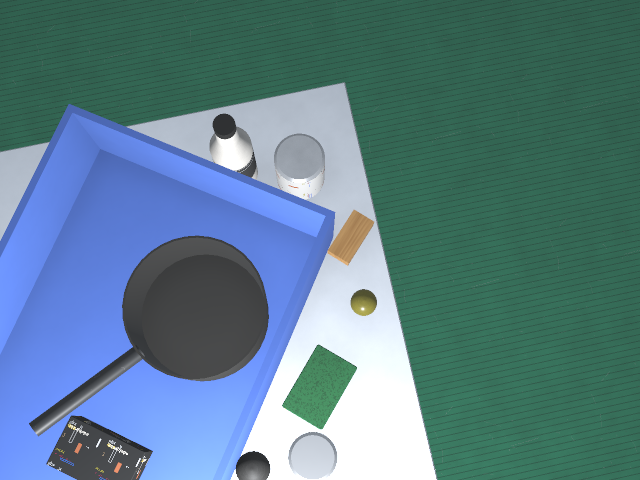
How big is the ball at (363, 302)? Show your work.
Actual size ≈ 3.8 cm
Edges: (363, 289), (363, 315)
Size in the image = 315 - 289 = 26 px
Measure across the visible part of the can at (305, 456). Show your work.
Actual size ≈ 6.4 cm
Edges: (288, 456), (336, 456)
Size in the image = 336 - 288 = 48 px
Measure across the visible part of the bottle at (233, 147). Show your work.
Actual size ≈ 5.7 cm
Edges: (211, 152), (251, 143)
Size in the image = sqrt((251 - 211)^2 + (152 - 143)^2) = 41 px
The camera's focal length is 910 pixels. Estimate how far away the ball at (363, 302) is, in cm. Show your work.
Depth = focal length * actual size / size in the image = 910 * 3.8 / 26 = 133.0 cm
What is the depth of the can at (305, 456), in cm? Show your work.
Depth = focal length * actual size / size in the image = 910 * 6.4 / 48 = 121.3 cm
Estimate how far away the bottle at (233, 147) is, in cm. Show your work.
Depth = focal length * actual size / size in the image = 910 * 5.7 / 41 = 126.5 cm
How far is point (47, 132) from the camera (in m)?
2.273
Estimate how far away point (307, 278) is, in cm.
122.5
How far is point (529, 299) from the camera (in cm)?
219.2
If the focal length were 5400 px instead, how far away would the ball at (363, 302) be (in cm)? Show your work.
Depth = focal length * actual size / size in the image = 5400 * 3.8 / 26 = 789.2 cm
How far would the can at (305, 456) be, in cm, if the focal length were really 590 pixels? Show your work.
Depth = focal length * actual size / size in the image = 590 * 6.4 / 48 = 78.7 cm
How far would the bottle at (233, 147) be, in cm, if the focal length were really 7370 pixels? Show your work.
Depth = focal length * actual size / size in the image = 7370 * 5.7 / 41 = 1024.6 cm
